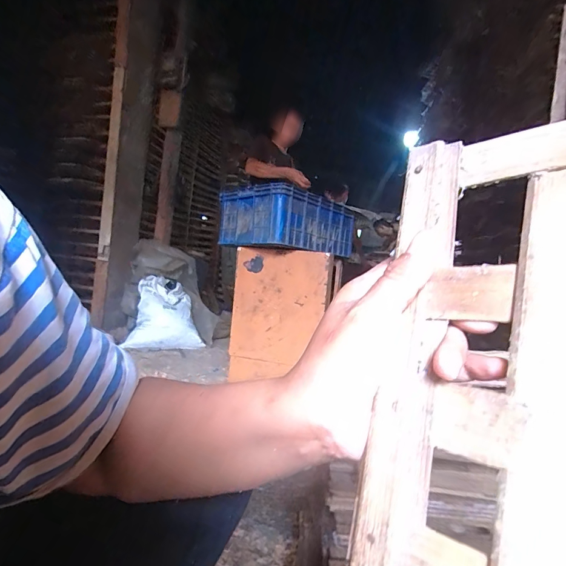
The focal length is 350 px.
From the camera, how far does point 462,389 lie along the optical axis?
0.549 ft

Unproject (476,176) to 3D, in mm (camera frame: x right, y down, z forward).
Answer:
(106, -59, 195)

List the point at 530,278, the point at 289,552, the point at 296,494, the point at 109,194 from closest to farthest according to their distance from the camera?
the point at 530,278 < the point at 289,552 < the point at 296,494 < the point at 109,194

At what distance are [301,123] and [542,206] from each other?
255.4cm

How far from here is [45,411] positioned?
228mm

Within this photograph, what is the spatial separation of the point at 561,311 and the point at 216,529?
13.37 inches

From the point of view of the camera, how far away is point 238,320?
156.2 cm

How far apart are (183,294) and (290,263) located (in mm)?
1321

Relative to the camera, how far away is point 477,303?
0.176 metres

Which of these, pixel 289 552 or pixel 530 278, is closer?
pixel 530 278

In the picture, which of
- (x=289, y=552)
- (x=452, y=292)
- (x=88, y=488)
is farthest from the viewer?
(x=289, y=552)

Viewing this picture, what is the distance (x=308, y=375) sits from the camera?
7.44 inches

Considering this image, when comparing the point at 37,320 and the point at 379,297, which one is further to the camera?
the point at 37,320

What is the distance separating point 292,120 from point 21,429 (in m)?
2.608

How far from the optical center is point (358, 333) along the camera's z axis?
0.184m

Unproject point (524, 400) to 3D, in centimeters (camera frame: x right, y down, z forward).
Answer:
(10.1, 4.9, 14.8)

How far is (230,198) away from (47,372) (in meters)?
1.501

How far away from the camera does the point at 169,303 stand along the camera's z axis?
2.490 metres

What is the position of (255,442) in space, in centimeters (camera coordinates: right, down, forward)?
(-1.6, 9.4, 20.9)

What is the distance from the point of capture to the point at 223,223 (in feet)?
5.553

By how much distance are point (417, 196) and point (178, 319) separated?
2.442 metres

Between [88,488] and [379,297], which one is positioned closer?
[379,297]

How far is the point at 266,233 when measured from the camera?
147.0 cm
